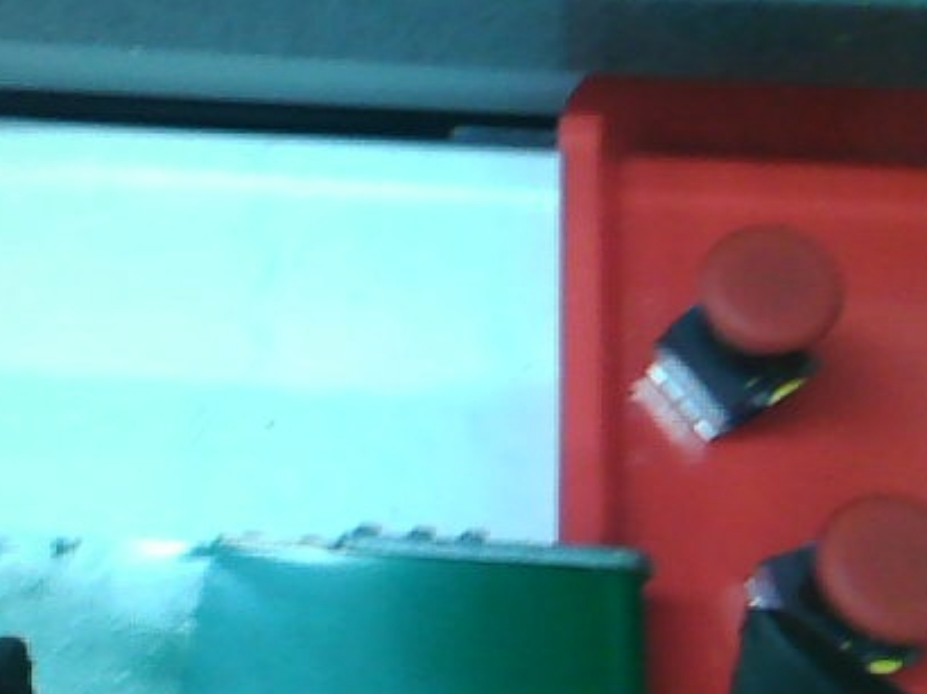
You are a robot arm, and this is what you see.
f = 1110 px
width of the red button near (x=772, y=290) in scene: 0.037 meters
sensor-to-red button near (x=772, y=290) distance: 0.301 meters
